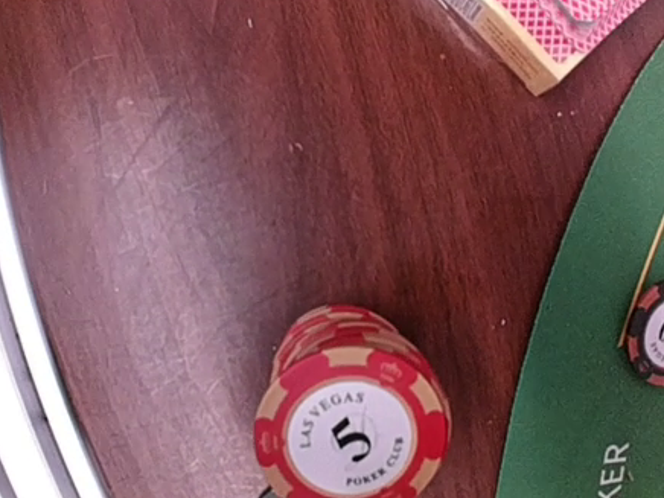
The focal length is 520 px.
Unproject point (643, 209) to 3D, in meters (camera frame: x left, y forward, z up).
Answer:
(-0.110, 0.160, 0.015)

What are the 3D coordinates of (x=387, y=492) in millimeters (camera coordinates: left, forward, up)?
(-12, 100, -51)

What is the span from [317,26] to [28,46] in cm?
10.5

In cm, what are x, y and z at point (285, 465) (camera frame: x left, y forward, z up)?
(0.9, 10.0, -4.4)

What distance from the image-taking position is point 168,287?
159 mm

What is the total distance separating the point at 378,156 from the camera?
16.0cm

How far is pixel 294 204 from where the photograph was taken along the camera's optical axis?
0.523 ft

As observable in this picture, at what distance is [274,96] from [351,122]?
2.5 cm

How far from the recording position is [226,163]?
0.158 m

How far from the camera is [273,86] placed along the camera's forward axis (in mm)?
158

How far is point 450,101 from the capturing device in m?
0.160

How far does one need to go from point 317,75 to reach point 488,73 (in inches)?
2.22

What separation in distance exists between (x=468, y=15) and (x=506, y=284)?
0.088 m

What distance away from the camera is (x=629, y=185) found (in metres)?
0.160

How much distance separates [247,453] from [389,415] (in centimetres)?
8.0

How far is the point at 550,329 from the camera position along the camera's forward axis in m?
0.160

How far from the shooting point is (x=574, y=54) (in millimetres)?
141

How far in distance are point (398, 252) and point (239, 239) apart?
0.049 m
